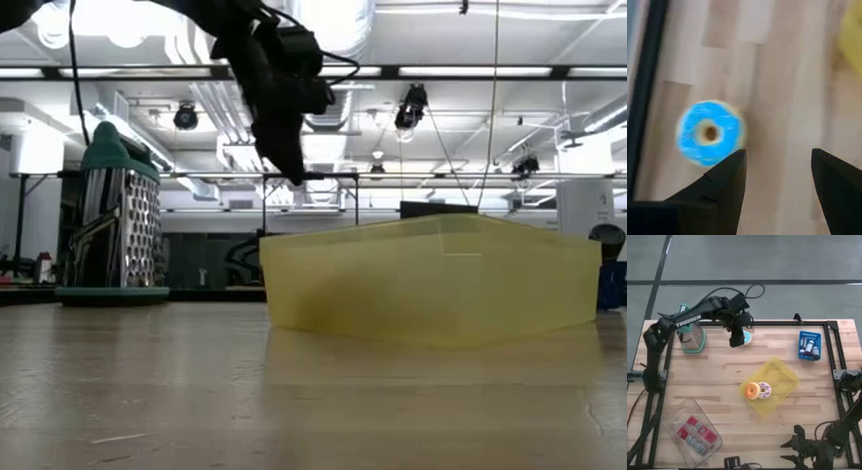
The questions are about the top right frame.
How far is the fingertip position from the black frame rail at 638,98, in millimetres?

228

